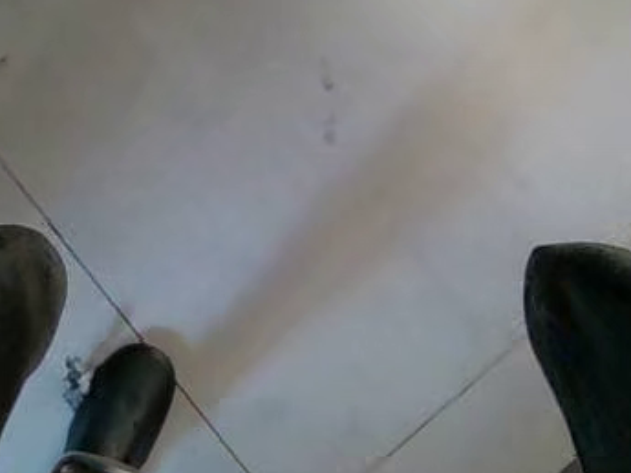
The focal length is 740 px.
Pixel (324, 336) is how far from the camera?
approx. 66.7 centimeters
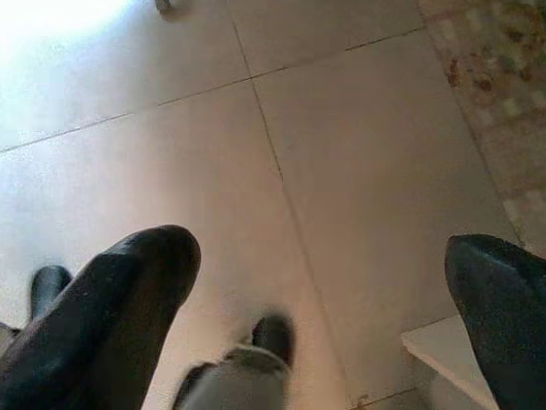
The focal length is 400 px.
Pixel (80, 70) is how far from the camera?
approx. 69.6 centimeters
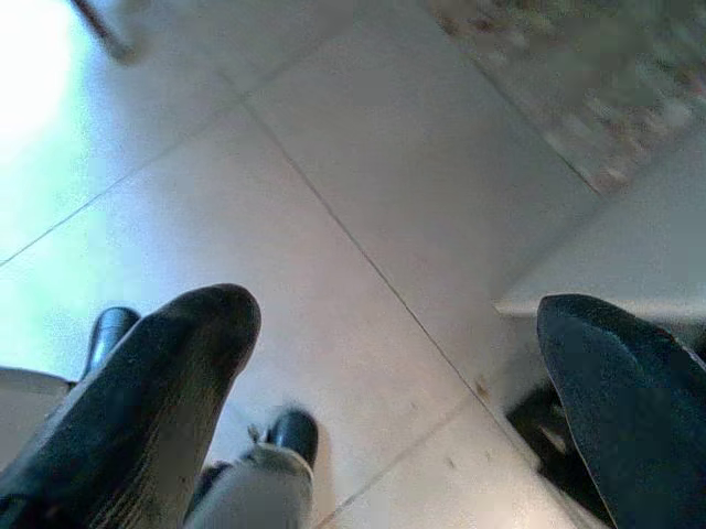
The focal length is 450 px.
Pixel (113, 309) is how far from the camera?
approx. 64.6 centimeters
